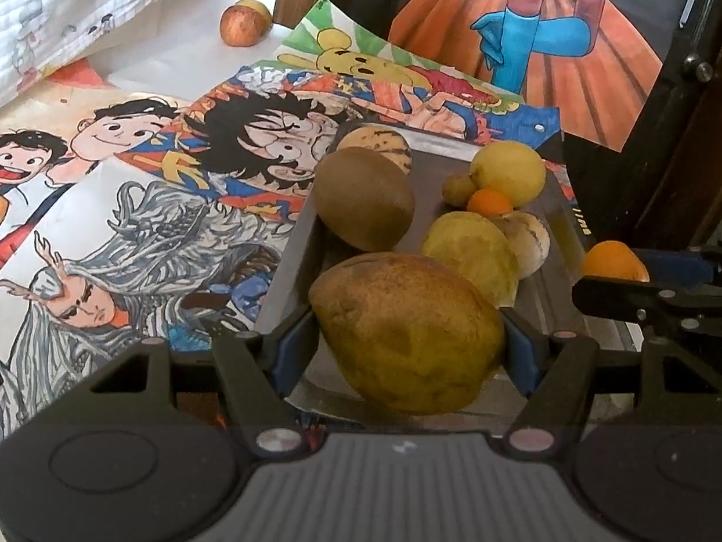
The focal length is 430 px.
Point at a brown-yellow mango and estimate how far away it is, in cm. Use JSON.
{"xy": [408, 330], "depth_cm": 11.5}
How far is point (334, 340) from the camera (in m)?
0.125
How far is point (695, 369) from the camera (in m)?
0.072
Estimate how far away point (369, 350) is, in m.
0.117
